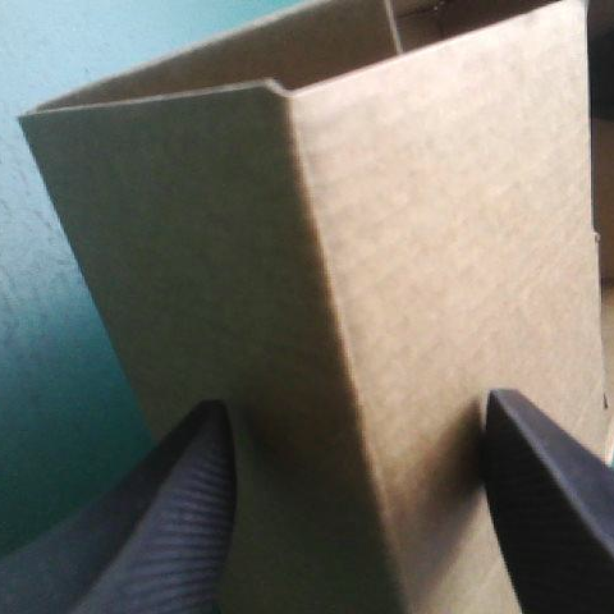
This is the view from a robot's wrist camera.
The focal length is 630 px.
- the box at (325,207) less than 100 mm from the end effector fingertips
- yes
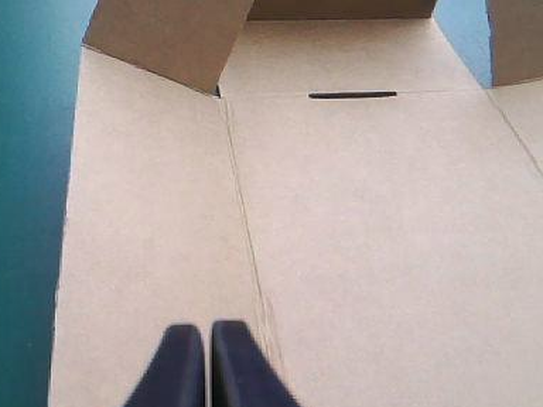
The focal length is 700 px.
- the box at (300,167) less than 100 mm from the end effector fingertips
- no
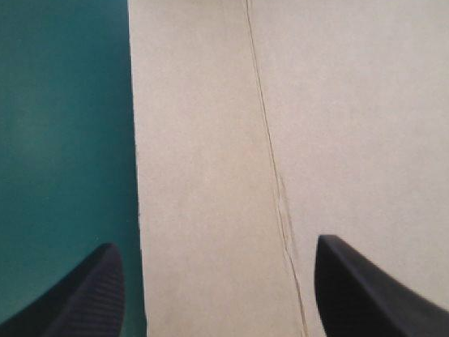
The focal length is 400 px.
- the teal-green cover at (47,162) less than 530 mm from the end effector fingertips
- yes
